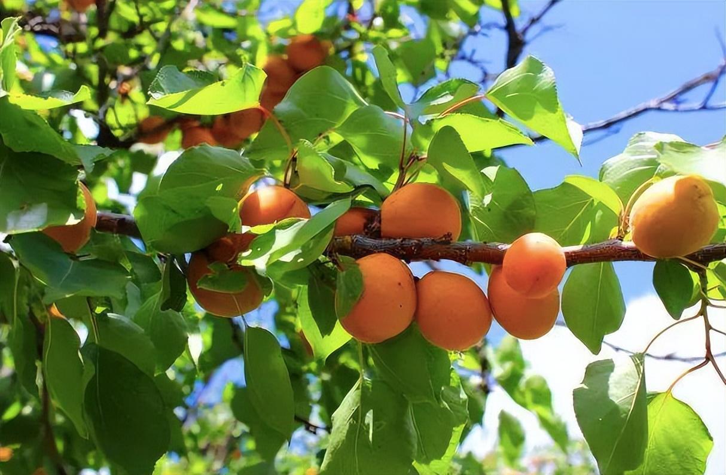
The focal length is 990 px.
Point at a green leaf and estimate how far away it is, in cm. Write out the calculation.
Position in the image: (194, 200)
Edge pixels: (146, 243), (244, 158)
Span in the image = √((244 - 146)² + (243 - 158)²) = 130 px
Physical span ≈ 6.8 cm
Distance from the camera = focal length · physical span / span in the image = 990 · 6.8 / 130 = 51.8 cm
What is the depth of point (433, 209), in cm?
52.0
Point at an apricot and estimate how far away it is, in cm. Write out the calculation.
Position in the image: (674, 217)
Edge pixels: (633, 241), (713, 194)
Span in the image = √((713 - 633)² + (241 - 194)²) = 93 px
Physical span ≈ 4.4 cm
Distance from the camera = focal length · physical span / span in the image = 990 · 4.4 / 93 = 46.8 cm
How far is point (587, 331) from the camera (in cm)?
54.6
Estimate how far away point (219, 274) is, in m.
0.506
